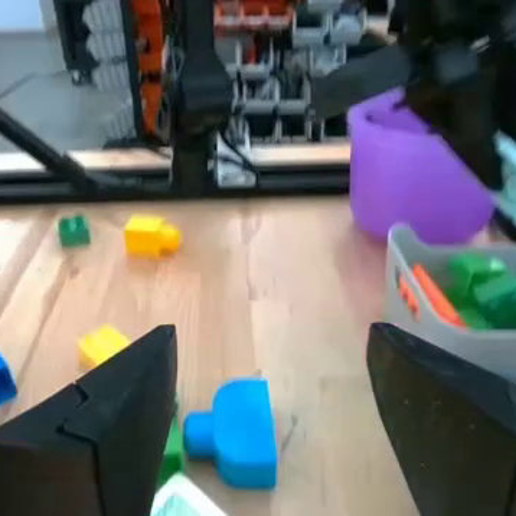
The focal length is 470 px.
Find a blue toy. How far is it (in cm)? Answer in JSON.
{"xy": [231, 430], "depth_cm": 29.3}
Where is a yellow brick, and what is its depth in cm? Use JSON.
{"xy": [105, 340], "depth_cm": 37.3}
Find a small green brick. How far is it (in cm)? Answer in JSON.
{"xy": [74, 225], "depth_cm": 52.8}
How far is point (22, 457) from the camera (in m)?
0.04
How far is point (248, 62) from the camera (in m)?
2.07
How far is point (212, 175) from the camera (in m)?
0.61
